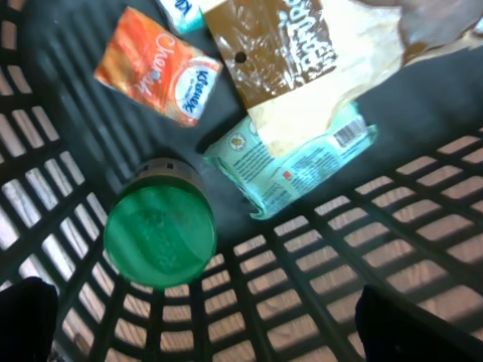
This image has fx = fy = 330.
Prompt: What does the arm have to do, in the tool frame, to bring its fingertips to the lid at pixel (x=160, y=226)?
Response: Left by 0.022 m; down by 0.024 m; forward by 0.072 m.

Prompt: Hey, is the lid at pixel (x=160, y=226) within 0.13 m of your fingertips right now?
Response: Yes.

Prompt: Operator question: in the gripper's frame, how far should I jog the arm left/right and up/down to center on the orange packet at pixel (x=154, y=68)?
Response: Left by 0.030 m; up by 0.046 m.

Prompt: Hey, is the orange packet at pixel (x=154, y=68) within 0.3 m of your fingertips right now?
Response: Yes.

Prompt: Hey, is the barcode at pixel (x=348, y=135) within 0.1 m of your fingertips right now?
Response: No.

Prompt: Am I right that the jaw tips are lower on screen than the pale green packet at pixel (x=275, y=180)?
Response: Yes.

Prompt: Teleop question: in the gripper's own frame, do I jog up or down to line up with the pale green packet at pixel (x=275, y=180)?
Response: Down.

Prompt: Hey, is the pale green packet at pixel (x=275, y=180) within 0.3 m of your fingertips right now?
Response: Yes.

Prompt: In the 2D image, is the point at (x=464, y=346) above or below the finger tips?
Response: Below.

